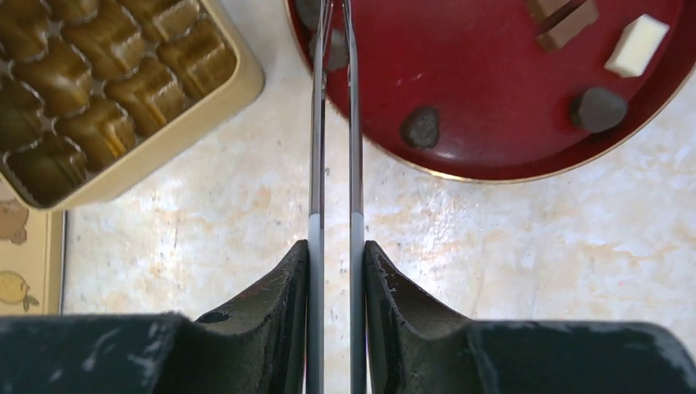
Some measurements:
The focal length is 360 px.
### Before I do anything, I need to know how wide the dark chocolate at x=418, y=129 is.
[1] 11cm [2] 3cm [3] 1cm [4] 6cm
[2]

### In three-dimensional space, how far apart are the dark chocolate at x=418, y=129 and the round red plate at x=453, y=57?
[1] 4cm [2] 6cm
[2]

